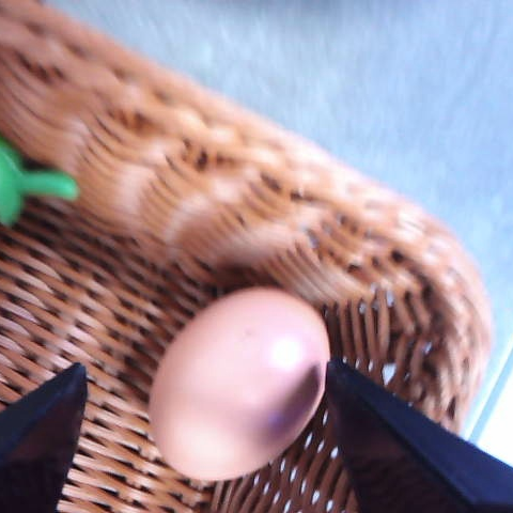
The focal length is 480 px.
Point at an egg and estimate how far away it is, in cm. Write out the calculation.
Location: (236, 390)
Edges: (177, 469), (298, 299)
Size in pixels = √((298 − 177)² + (469 − 299)²) = 209 px
Real size ≈ 5.8 cm
Distance = focal length × real size ÷ size in pixels = 480 × 5.8 ÷ 209 = 13.3 cm
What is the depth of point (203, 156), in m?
0.120
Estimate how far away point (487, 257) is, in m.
0.186
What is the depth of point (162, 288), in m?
0.167
